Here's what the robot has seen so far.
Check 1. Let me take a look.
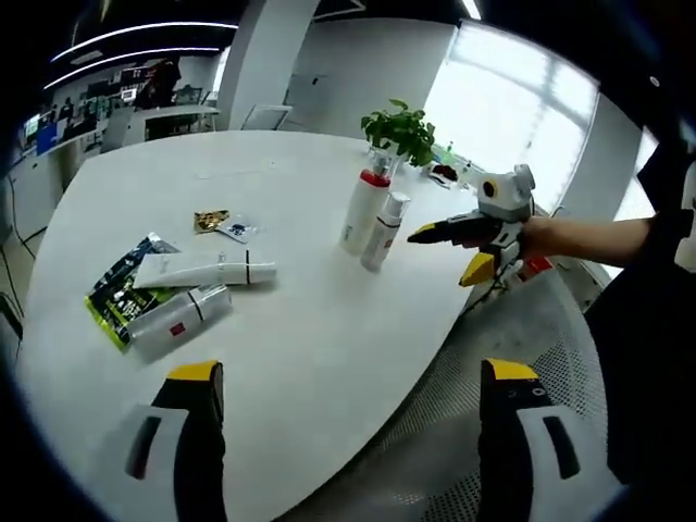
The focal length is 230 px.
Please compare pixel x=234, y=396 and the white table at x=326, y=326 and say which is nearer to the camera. pixel x=234, y=396
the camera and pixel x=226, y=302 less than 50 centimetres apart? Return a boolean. true
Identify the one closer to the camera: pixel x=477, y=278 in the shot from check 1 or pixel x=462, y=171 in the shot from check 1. pixel x=477, y=278 in the shot from check 1
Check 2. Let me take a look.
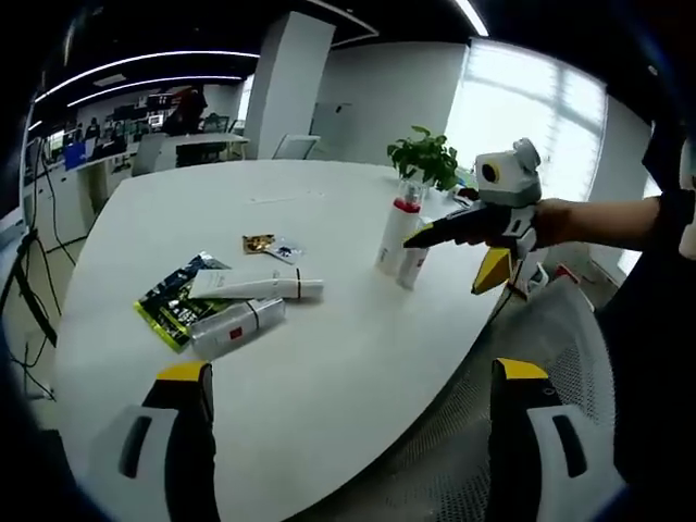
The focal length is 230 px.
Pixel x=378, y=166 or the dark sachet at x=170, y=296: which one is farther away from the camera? pixel x=378, y=166
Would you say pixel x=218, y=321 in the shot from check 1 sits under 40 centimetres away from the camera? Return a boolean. true
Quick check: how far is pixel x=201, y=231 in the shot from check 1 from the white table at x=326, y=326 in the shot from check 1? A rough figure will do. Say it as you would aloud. twenty-four centimetres
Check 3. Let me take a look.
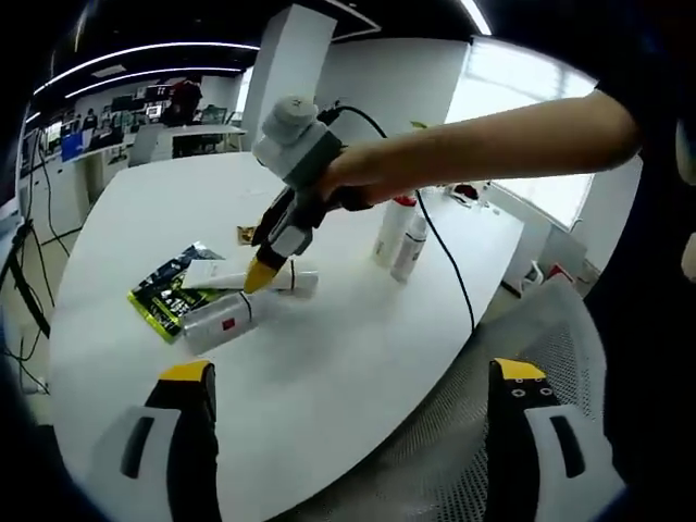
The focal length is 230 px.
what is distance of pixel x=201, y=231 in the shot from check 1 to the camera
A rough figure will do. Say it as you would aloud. thirty centimetres
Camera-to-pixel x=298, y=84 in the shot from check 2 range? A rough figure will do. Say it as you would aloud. two hundred twenty-six centimetres
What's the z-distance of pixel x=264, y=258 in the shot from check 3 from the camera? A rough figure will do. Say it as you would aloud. twenty-three centimetres
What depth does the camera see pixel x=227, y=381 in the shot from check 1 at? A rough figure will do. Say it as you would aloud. sixteen centimetres
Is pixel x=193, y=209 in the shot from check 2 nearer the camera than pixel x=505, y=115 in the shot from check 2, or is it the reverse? pixel x=193, y=209 in the shot from check 2
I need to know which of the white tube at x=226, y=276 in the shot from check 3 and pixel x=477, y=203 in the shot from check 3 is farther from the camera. pixel x=477, y=203 in the shot from check 3
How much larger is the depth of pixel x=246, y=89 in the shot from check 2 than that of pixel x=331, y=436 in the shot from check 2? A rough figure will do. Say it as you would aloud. four hundred eleven centimetres
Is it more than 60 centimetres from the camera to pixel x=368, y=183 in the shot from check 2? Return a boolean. true
